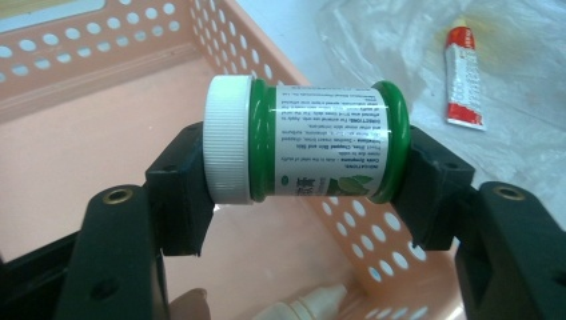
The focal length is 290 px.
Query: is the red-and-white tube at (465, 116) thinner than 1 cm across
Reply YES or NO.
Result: NO
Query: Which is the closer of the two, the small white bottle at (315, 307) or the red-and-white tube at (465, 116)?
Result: the small white bottle
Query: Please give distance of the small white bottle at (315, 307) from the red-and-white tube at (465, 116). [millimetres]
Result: 202 mm
